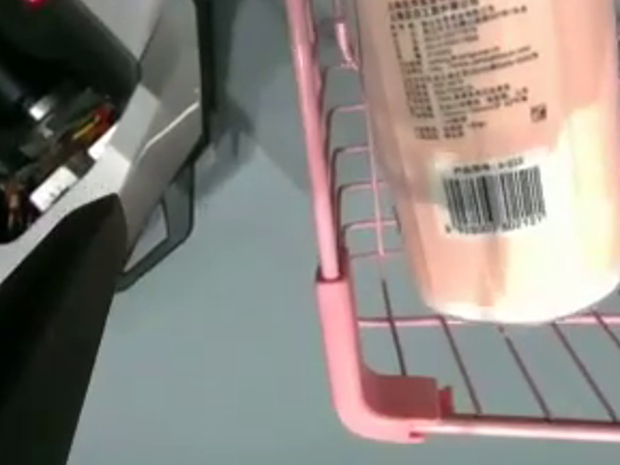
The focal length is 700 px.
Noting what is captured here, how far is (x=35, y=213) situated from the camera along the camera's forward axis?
858 mm

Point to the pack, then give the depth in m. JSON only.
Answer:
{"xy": [481, 97], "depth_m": 0.201}

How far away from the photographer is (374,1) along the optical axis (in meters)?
0.204

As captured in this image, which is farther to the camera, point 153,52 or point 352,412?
point 153,52

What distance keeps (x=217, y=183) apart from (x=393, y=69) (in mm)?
756

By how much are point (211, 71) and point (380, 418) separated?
56.5 cm

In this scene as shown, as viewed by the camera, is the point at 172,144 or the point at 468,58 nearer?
the point at 468,58

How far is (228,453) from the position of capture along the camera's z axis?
117.1 centimetres

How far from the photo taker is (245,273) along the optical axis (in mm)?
1007

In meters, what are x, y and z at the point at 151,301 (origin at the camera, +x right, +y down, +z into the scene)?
(-0.234, 0.103, 1.045)

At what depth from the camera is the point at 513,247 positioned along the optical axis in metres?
0.216

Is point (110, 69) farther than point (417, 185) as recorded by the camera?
Yes

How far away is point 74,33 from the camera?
72.3 centimetres

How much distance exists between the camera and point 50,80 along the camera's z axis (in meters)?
0.778

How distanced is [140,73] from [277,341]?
472 millimetres

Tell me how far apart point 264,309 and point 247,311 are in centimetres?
2.6

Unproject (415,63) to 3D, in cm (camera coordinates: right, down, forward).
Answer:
(3.1, -4.9, 20.5)

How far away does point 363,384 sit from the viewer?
28.5 centimetres
